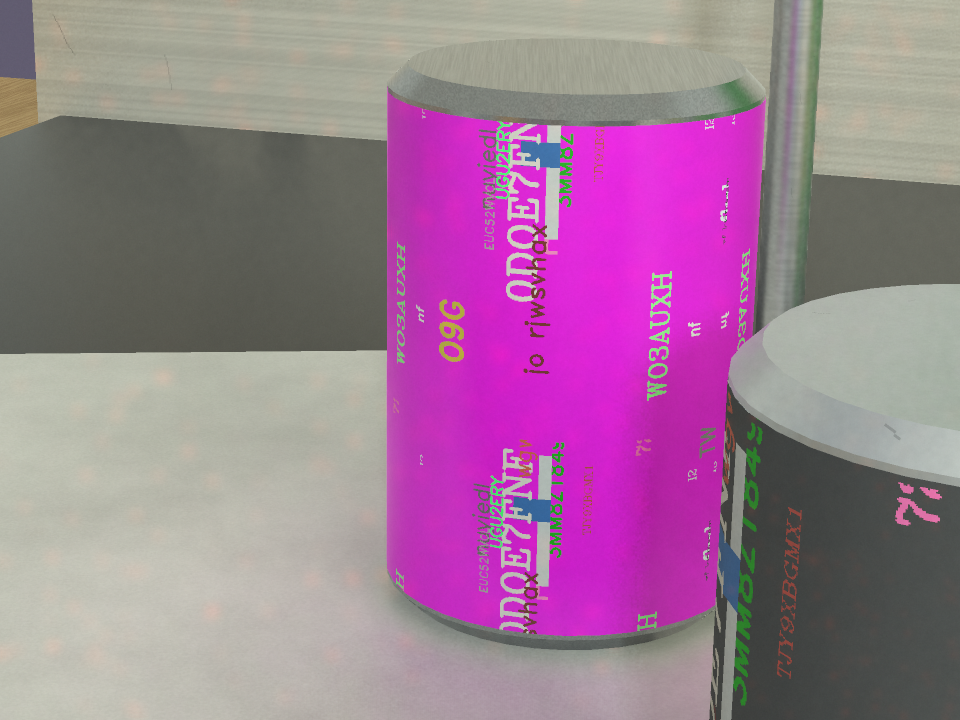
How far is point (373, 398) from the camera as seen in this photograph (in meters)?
0.551

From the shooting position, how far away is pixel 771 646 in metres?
0.251

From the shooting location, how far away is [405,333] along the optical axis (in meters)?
0.402

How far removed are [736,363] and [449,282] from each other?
0.132 m

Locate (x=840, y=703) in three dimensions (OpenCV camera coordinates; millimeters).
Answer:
(42, 40, 243)

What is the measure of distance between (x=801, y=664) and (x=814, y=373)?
35 millimetres

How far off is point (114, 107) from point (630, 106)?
0.623 metres

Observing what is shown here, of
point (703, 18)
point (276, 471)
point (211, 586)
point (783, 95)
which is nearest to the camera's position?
point (211, 586)

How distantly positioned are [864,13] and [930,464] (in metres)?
0.645

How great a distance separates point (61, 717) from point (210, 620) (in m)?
0.048

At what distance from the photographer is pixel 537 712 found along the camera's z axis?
0.380 metres

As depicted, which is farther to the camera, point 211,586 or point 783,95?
point 783,95

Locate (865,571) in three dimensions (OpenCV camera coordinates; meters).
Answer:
(0.044, 0.024, 0.236)

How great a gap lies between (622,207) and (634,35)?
51.5cm

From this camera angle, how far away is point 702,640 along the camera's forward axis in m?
0.411

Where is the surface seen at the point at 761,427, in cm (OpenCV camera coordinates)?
(3.4, 0.8, 24.7)

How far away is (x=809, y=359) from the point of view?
254 millimetres

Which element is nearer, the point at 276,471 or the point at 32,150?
the point at 276,471

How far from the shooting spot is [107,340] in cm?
63.0

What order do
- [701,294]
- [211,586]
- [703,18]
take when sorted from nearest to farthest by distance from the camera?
[701,294], [211,586], [703,18]

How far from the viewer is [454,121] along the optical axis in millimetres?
378

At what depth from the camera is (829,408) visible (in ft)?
0.786
